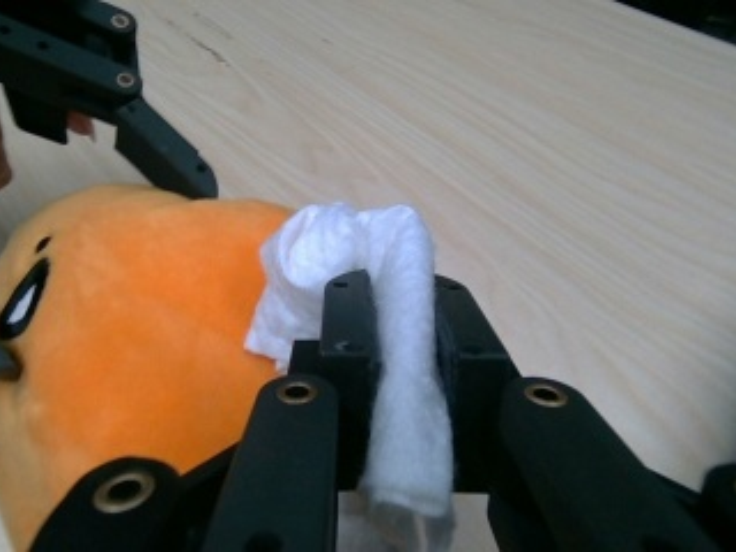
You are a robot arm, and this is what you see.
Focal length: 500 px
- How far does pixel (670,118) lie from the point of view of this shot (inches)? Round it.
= 14
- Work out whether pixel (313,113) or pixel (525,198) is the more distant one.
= pixel (313,113)
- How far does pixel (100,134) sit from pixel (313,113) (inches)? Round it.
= 5
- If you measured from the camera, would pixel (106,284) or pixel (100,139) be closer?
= pixel (106,284)
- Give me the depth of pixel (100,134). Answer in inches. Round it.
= 12
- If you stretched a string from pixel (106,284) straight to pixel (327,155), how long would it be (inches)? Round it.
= 8
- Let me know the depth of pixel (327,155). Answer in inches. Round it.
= 12
